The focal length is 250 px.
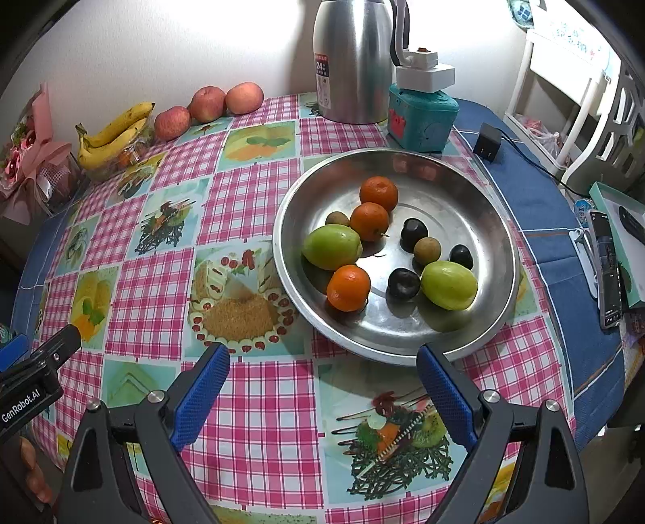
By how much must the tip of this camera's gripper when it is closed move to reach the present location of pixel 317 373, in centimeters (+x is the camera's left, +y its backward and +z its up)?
(0.4, -5.6, -4.0)

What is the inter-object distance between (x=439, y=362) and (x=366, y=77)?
374mm

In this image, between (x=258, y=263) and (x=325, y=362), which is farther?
(x=258, y=263)

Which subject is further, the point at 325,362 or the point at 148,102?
the point at 148,102

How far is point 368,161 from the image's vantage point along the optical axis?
0.846 feet

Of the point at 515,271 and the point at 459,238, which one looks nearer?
the point at 515,271

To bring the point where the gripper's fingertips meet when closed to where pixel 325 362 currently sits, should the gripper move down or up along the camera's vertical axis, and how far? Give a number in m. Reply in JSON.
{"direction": "down", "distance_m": 0.031}

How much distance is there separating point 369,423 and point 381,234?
15.8 cm

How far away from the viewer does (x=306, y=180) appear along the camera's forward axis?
0.24 metres

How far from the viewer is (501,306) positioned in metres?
0.17

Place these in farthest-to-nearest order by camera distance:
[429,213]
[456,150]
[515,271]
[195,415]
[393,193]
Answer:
[456,150], [429,213], [393,193], [515,271], [195,415]

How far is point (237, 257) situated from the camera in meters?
0.24

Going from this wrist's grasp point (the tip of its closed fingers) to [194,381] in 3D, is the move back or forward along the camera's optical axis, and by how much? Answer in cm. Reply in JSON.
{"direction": "back", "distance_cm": 5.3}

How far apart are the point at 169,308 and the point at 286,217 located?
0.497ft

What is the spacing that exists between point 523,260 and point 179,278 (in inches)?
15.13

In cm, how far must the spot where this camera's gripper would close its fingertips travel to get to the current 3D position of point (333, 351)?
6.9

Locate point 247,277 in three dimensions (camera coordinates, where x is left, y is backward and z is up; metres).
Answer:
(0.071, -0.228, 0.000)

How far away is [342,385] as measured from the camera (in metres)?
0.18

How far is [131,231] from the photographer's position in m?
0.28

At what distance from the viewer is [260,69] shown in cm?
35.6

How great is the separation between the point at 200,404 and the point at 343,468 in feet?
0.42

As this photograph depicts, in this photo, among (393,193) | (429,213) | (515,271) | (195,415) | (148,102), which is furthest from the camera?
(148,102)

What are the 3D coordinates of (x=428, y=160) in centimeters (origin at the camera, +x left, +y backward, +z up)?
(-12.3, -24.4, 13.5)

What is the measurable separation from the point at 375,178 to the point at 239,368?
0.716 ft

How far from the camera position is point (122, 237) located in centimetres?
27.2

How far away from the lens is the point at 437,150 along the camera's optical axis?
0.30m

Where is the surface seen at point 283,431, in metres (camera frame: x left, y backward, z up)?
(0.029, -0.159, -0.117)
